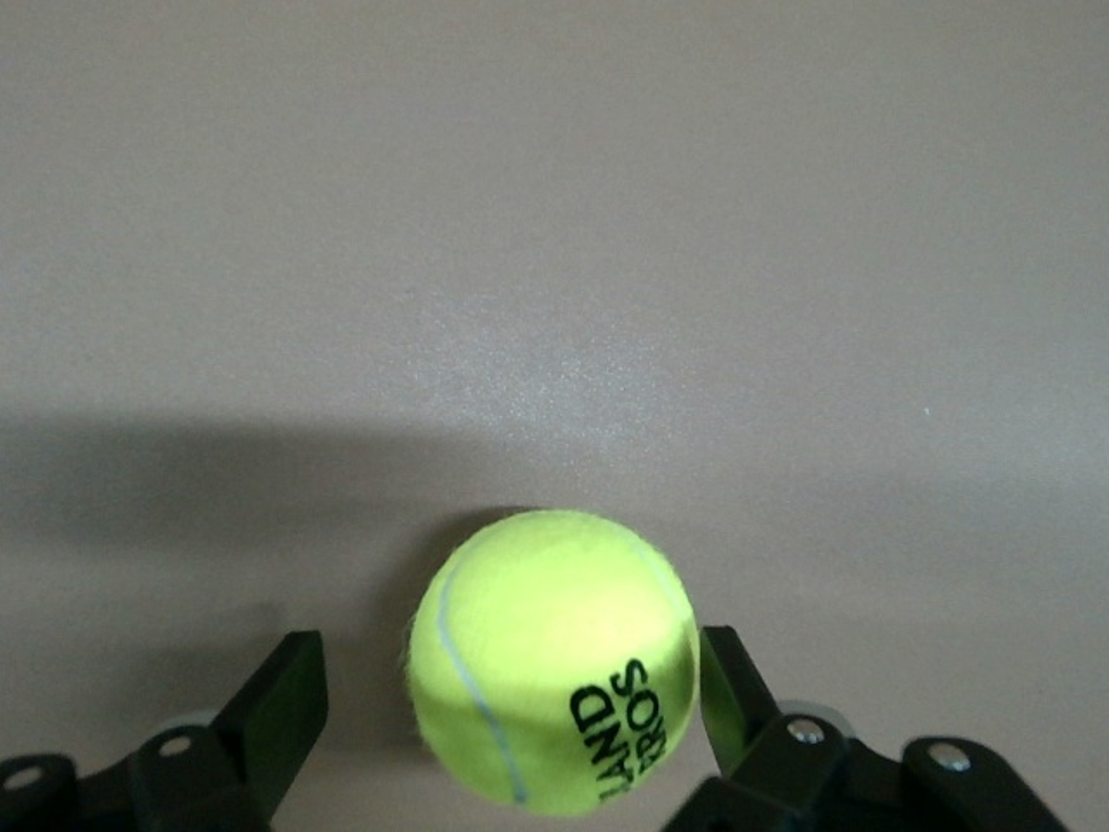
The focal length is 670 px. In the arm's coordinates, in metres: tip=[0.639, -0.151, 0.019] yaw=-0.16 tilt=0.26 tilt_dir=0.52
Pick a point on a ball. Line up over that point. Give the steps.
Ball: at (555, 676)
Spot straight below the gripper: (514, 662)
Gap right in the picture ≈ 0.003 m
Gap up in the picture ≈ 0.009 m, after correcting for the viewing angle (in raw pixels, the point is below the landing spot)
Picture right, in the arm's axes = (cos(yaw), sin(yaw)) = (cos(-0.16), sin(-0.16)) = (0.987, -0.159)
Picture up, in the arm's axes = (-sin(yaw), cos(yaw)) = (0.159, 0.987)
Move = gap right × picture right + gap up × picture up = 0.003 × (0.987, -0.159) + 0.009 × (0.159, 0.987) = (0.004, 0.008) m
New position = tip + move = (0.639, -0.151) + (0.004, 0.008) = (0.643, -0.143) m
Length of the move = √(0.004² + 0.008²) = 0.009 m
Lined up before the move (within 0.02 m)? 0.009 < 0.02, so yes
